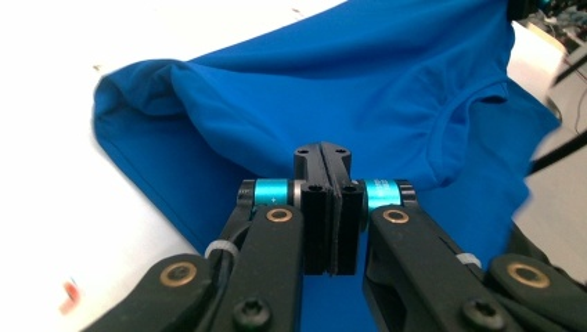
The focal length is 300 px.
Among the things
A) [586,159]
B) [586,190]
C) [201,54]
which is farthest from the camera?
[586,159]

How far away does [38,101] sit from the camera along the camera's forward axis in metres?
0.17

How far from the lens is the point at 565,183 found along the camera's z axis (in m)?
1.48

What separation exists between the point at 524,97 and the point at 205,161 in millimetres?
325

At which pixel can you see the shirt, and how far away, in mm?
[360,97], 218 mm

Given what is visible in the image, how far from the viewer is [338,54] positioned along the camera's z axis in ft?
0.72

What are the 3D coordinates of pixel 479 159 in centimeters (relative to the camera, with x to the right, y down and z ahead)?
(15.1, -0.5, 24.3)

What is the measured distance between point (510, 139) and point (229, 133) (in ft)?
0.85

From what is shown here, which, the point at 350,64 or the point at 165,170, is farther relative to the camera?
the point at 350,64

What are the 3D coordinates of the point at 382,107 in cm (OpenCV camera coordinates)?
(6.3, -4.2, 21.2)

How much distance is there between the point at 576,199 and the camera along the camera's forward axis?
1433 mm

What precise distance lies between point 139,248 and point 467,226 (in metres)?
0.20

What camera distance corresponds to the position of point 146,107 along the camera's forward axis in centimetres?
17.4

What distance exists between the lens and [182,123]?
0.599 feet

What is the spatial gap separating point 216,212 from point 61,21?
0.580ft

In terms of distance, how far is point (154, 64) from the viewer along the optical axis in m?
0.17

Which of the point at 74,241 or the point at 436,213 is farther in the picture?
the point at 436,213

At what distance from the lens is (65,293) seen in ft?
0.42
